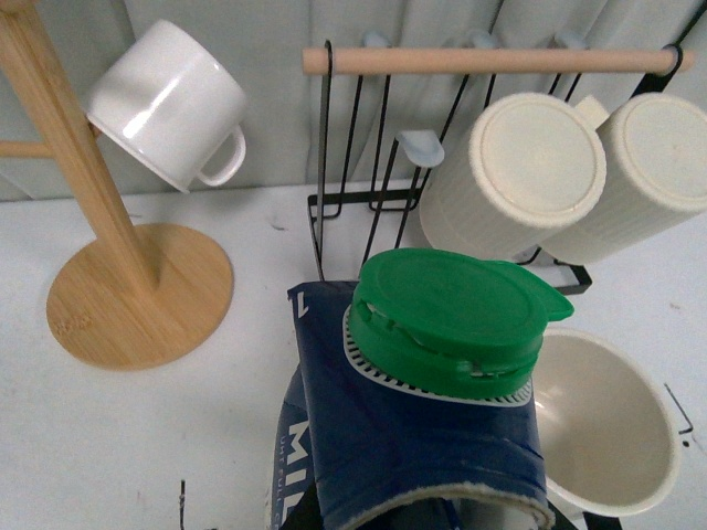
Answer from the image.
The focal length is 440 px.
<question>How far is pixel (371, 145) from me, looking through this camera?</question>
<answer>351 millimetres</answer>
<question>Which one is closer to the lens, pixel (108, 241) or pixel (336, 422), in this image?</question>
<answer>Pixel (336, 422)</answer>
<question>Which is closer to where the photo was taken from, pixel (619, 458) or pixel (653, 274)?</question>
<answer>Pixel (619, 458)</answer>
<question>What is the distance between the camera and pixel (595, 328)?</question>
<answer>353 millimetres</answer>
<question>Pixel (336, 422) from pixel (656, 493), distance?</question>
<answer>199 millimetres</answer>
<question>Estimate how far from the lens pixel (656, 493) is.</question>
<answer>193 millimetres</answer>
